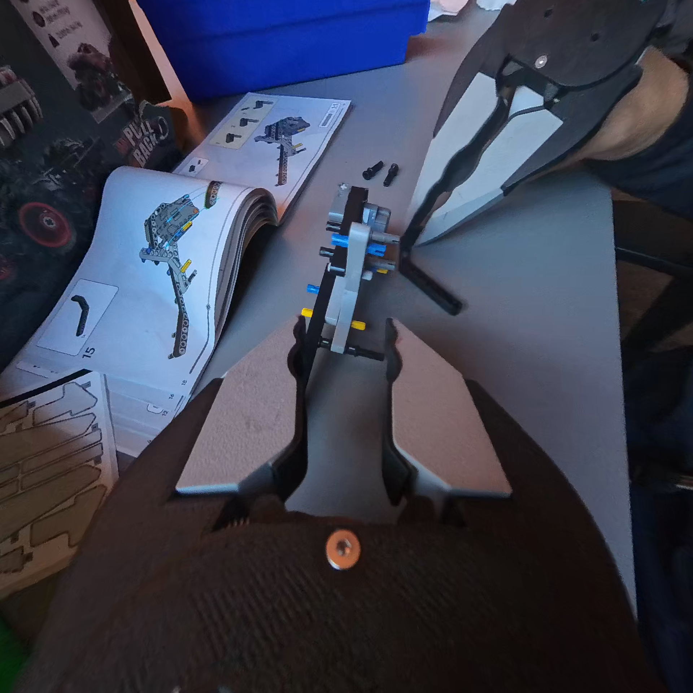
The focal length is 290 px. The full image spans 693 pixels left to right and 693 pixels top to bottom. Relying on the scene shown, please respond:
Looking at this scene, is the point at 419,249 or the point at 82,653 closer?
the point at 82,653

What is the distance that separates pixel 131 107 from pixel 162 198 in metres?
0.099

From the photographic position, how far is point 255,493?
6.4cm

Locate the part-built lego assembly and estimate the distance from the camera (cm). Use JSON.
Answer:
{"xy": [350, 262], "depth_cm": 13.8}

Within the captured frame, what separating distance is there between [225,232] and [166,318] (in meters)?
0.070

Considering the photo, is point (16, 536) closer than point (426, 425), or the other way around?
point (426, 425)

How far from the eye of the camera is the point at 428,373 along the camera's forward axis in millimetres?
95

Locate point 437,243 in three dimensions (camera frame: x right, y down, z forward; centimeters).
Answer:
(7.1, -7.9, 22.5)

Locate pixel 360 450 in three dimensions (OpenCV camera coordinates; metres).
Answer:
(0.007, 0.057, 0.160)

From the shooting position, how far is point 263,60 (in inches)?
12.65

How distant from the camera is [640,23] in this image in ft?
0.454

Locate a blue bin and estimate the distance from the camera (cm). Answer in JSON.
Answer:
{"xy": [281, 37], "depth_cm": 30.8}

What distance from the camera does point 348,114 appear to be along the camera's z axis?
1.031ft

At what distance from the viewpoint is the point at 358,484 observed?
152mm

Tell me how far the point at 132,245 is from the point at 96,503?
167 mm

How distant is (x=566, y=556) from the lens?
0.052 m

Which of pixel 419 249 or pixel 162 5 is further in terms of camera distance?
pixel 162 5

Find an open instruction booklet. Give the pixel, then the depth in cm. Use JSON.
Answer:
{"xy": [150, 262], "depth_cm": 20.5}

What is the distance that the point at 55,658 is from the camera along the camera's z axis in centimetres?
4.2

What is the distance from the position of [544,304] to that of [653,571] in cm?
17.7
